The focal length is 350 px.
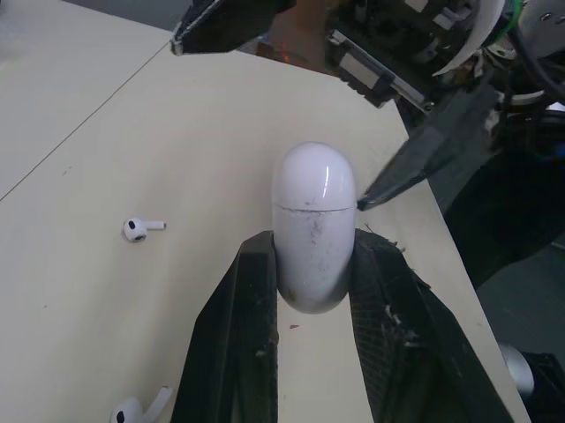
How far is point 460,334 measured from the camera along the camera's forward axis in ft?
0.202

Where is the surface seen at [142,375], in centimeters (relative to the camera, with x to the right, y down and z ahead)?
(-7.6, 8.7, 18.5)

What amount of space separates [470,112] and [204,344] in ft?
0.379

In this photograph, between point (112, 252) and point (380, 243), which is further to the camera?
point (112, 252)

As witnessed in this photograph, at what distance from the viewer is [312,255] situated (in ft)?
0.258

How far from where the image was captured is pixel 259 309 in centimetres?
6.6

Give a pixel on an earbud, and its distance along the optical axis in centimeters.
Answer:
[140, 228], 24.7 centimeters

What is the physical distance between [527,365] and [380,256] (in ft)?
0.983

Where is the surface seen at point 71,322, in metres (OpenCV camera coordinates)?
(-0.121, 0.063, 0.197)

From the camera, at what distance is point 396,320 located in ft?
0.204

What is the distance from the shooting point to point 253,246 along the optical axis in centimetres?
8.3

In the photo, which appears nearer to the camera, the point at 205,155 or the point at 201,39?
the point at 201,39

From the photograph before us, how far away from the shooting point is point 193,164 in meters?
0.333

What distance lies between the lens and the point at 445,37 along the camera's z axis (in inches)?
4.98

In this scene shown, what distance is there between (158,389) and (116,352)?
0.032 metres

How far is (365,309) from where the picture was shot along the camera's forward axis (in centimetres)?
7.3

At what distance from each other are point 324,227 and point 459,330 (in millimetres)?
33

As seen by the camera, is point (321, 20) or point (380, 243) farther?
point (321, 20)
